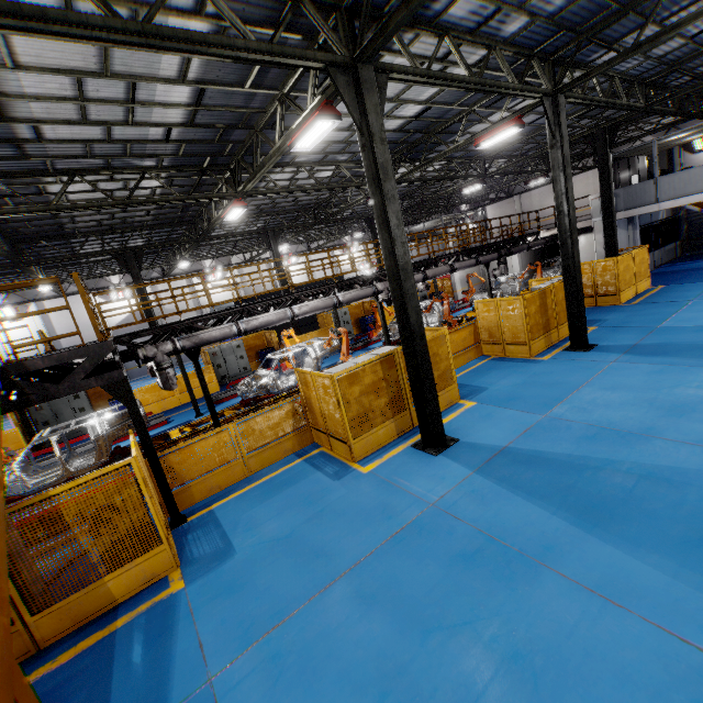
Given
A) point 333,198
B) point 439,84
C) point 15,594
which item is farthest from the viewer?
point 333,198

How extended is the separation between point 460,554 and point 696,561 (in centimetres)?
278

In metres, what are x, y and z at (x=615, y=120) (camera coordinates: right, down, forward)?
(11.63, -10.18, 15.48)

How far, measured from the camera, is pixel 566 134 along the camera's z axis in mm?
10812

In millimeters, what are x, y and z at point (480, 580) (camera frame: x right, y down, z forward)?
(1731, 3072, 4715)

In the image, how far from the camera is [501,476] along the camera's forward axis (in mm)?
6688

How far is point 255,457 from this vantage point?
9.13 meters

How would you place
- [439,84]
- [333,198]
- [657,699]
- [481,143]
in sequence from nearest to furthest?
[657,699]
[439,84]
[481,143]
[333,198]

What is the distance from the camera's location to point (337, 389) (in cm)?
807

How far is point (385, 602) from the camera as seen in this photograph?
473 cm

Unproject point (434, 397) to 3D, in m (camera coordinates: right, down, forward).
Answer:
(1.90, 1.04, 8.04)

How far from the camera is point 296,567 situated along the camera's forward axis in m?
5.70

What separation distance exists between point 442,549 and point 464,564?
1.32 feet

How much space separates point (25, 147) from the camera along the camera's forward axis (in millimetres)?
8719

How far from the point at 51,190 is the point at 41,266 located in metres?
13.0

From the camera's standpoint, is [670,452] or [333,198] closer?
[670,452]

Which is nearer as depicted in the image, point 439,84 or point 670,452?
point 670,452

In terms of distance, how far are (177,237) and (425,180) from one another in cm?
1542

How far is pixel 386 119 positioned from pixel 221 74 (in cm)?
618

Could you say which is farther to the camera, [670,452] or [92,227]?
[92,227]

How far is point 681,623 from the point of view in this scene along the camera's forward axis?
370 cm

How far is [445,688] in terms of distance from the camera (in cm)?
364

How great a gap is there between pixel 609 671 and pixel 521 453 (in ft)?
13.3
